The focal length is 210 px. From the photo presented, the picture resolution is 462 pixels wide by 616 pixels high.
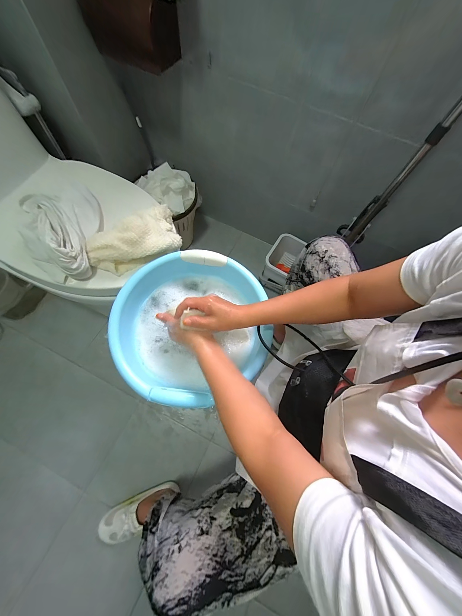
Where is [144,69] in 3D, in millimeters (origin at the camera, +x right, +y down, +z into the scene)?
(-236, -653, 581)

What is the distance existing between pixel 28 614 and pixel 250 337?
39.76 inches

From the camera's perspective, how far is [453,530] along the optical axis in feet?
0.398

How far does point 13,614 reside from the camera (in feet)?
1.946

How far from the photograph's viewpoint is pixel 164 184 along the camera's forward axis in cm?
76.9

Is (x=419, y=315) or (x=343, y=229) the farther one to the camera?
(x=343, y=229)

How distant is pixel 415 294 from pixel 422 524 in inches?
8.81

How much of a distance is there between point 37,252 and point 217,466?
83.7 cm

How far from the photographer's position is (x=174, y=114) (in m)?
0.699

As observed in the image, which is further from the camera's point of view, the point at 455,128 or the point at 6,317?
the point at 6,317

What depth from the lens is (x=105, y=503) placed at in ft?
2.262

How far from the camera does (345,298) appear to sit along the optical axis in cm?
36.9

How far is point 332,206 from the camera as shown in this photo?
31.78 inches

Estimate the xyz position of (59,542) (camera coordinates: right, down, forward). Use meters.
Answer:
(-0.534, 0.729, 0.660)

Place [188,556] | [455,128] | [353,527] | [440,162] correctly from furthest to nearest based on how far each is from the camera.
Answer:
[440,162], [455,128], [188,556], [353,527]

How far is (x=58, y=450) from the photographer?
71.8 cm

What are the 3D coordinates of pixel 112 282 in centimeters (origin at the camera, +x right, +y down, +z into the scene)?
(-28.0, -6.0, 50.2)

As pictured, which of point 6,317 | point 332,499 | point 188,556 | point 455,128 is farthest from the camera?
point 6,317

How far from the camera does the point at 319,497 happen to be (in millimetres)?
188

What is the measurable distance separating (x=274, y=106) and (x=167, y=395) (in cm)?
80.4

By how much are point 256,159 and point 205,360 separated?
717mm

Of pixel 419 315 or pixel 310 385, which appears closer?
pixel 419 315

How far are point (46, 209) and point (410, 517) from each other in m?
0.711
